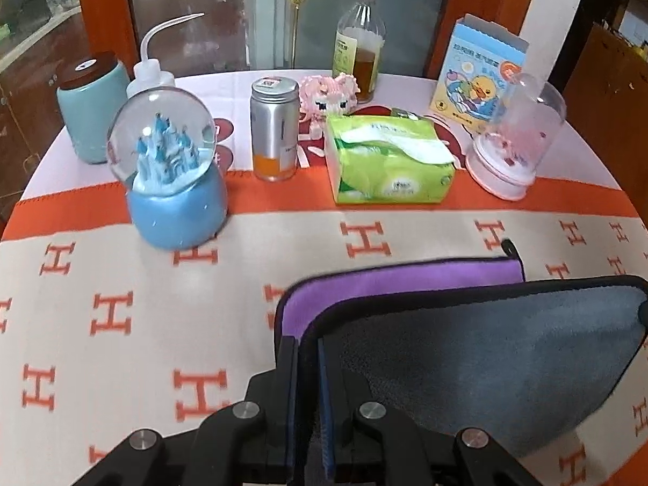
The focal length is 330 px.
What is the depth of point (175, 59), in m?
0.54
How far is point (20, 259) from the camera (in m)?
0.30
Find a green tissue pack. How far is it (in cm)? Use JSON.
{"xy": [384, 162], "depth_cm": 32.4}
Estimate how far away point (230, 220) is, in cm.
34.7
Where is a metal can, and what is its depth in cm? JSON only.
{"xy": [273, 135], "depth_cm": 33.3}
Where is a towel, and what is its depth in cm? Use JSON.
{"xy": [480, 350], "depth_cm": 14.7}
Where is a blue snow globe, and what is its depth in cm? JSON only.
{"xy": [172, 179], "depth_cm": 26.9}
